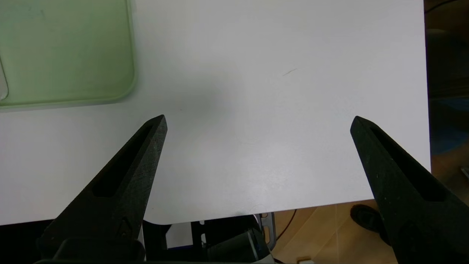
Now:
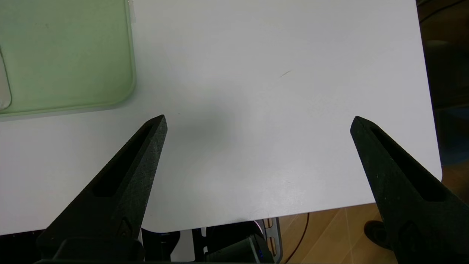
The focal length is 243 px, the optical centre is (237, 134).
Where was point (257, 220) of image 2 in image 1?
[255, 214]
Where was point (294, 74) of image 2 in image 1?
[297, 73]
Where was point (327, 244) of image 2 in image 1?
[315, 225]
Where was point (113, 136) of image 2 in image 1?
[115, 130]
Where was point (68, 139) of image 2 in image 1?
[69, 133]
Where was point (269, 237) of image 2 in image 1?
[264, 226]
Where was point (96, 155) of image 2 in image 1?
[98, 149]
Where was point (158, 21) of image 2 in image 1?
[159, 13]
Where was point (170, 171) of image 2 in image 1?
[171, 166]
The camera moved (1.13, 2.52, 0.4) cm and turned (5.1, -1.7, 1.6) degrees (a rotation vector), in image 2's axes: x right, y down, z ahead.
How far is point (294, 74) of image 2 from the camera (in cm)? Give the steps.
In image 1: (297, 73)
Lens distortion: small
With the camera's turn undone = (297, 73) rotated by (-5.1, 1.7, -1.6) degrees = (302, 93)
Parallax in y = 93 - 74 = 19 px
Pixels from centre = 93 - 134 = -41 px
Depth = (focal length × move down - pixels from centre × move ahead) / parallax = (243 × 2.52 - (-41) × 0.4) / 19 = (612.36 - (-16.4)) / 19 = 628.76 / 19 = 33.1 cm
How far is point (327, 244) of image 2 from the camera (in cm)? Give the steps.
In image 1: (315, 225)
Lens distortion: small
With the camera's turn undone = (315, 225) rotated by (-5.1, 1.7, -1.6) degrees = (329, 249)
Parallax in y = 249 - 244 = 5 px, too small to triangulate
Depth ≈ 124.6 cm
